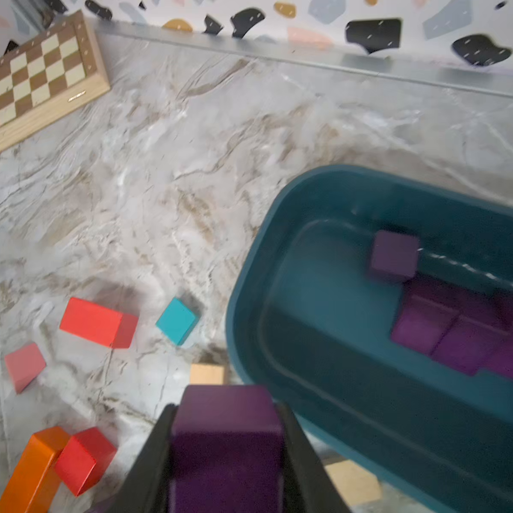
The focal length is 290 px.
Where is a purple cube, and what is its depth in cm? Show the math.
Pixel: (428, 312)
Endpoints: (412, 349), (438, 280)
Size in pixels = √((438 − 412)² + (349 − 280)²) = 74 px
Real size ≈ 5.4 cm
Depth = focal length × real size / size in pixels = 290 × 5.4 / 74 = 21.2 cm
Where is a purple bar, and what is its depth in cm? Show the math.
Pixel: (476, 334)
Endpoints: (459, 370), (487, 296)
Size in pixels = √((487 − 459)² + (370 − 296)²) = 79 px
Real size ≈ 5.5 cm
Depth = focal length × real size / size in pixels = 290 × 5.5 / 79 = 20.2 cm
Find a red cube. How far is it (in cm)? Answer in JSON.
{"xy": [89, 453], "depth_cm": 23.0}
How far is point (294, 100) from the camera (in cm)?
31.2
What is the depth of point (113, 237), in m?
0.318
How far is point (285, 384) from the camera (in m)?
0.231
